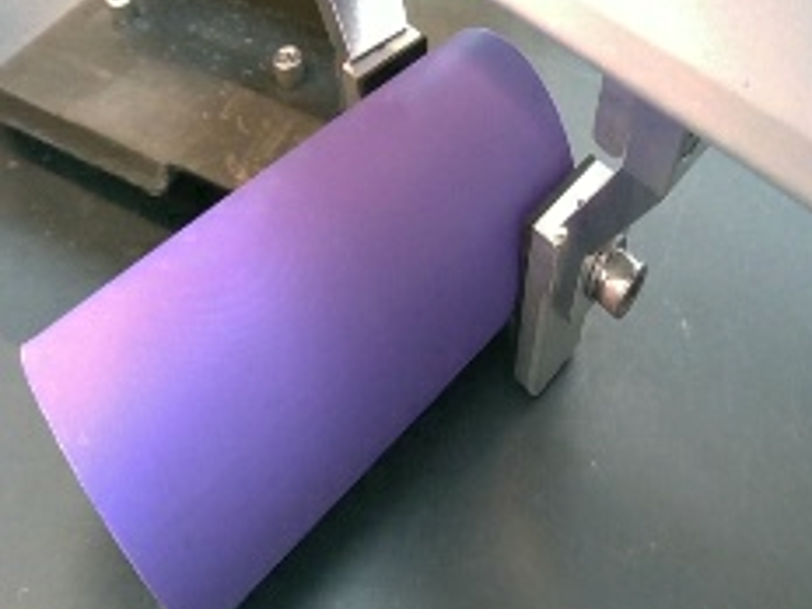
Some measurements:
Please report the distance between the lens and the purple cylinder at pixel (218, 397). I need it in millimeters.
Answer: 88 mm
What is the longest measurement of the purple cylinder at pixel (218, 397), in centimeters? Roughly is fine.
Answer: 10 cm
